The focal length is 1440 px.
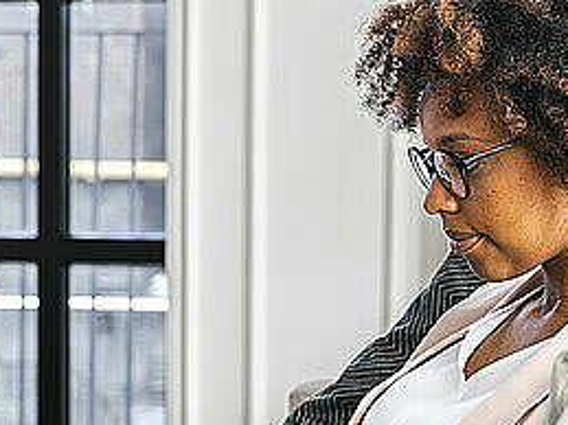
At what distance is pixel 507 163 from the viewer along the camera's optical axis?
1.51m

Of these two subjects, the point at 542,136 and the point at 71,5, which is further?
the point at 71,5

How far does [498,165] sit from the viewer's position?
1.51 meters

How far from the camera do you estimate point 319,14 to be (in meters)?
2.59

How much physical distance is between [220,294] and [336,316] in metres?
0.22

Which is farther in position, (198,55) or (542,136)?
(198,55)

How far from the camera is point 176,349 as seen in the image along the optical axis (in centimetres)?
266

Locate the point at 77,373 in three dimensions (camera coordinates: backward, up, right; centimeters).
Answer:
(-405, -45, -58)

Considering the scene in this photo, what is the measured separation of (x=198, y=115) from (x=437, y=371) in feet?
3.65

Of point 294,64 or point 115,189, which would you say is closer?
point 294,64

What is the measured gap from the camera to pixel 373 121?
8.42ft

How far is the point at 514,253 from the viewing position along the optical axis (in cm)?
150

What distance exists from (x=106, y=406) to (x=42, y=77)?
0.93 meters

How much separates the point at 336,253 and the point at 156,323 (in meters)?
1.52

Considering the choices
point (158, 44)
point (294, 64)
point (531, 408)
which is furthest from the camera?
point (158, 44)

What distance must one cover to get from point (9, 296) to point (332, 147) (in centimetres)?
173

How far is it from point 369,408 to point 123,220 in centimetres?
241

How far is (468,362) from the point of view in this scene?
1.60 m

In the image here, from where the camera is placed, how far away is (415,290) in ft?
8.38

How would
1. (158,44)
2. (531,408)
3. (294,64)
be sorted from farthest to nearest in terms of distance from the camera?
(158,44)
(294,64)
(531,408)

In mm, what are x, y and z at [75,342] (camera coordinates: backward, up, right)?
(-4041, -367, -586)

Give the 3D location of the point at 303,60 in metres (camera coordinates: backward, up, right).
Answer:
(-2.60, 0.27, 0.04)

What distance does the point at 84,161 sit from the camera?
4.01 m
